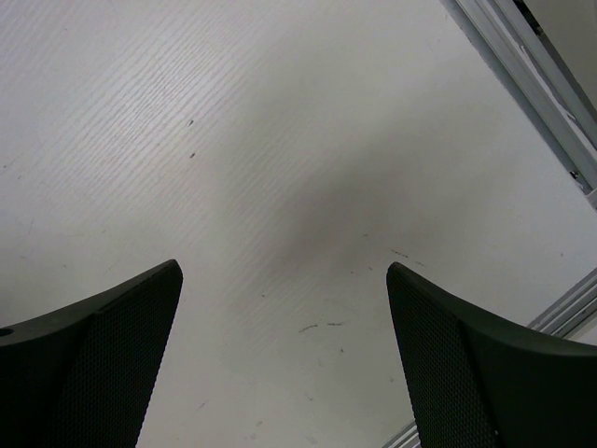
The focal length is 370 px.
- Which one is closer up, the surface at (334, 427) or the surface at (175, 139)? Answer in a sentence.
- It looks like the surface at (175, 139) is nearer.
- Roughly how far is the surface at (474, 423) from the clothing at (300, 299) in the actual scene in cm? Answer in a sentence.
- No clothing in view, so I can't say.
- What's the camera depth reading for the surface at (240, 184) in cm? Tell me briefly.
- Roughly 26.3 cm.
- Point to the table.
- (280, 140)
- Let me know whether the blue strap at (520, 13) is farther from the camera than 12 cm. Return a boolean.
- The camera can't see the blue strap from here.
